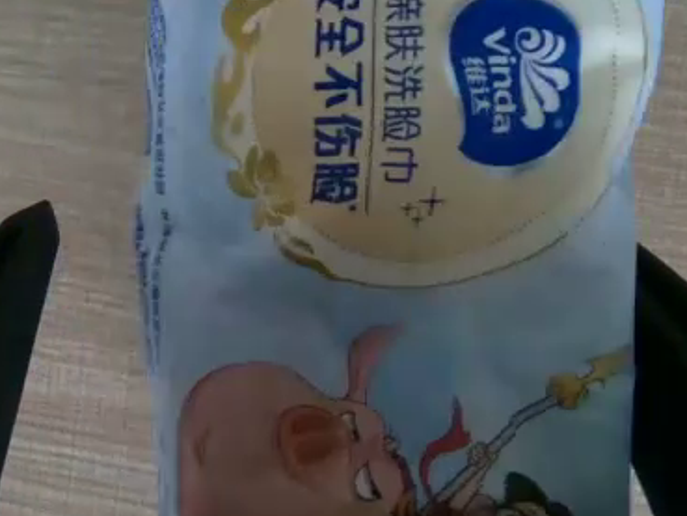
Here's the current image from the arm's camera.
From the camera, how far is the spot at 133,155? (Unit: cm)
18.1 centimetres
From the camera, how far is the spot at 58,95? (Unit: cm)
18.0 centimetres
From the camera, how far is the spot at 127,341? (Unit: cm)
18.0 centimetres
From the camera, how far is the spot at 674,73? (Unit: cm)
18.4 centimetres
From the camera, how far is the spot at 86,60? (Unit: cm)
18.1 centimetres
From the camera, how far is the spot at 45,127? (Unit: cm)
18.0 centimetres
